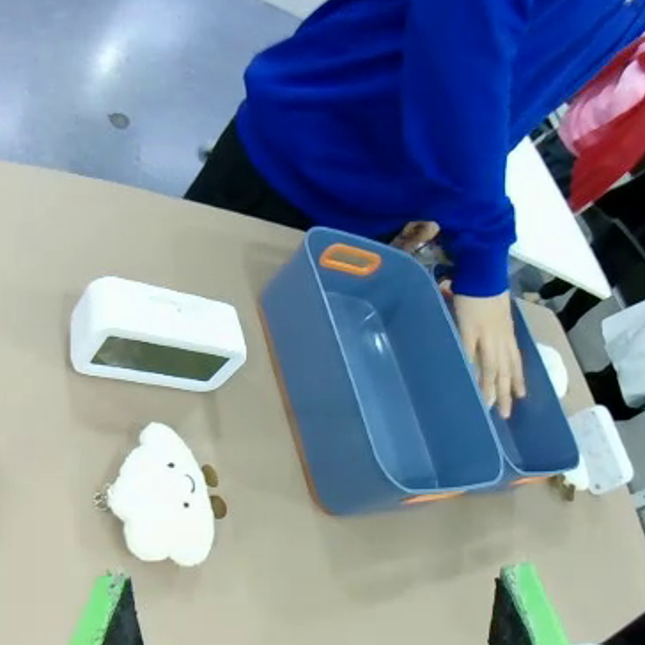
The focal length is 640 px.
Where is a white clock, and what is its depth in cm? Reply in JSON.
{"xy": [135, 334], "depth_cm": 45.7}
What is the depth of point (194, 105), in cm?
219.6
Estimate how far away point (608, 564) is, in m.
0.927
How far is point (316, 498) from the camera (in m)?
0.588
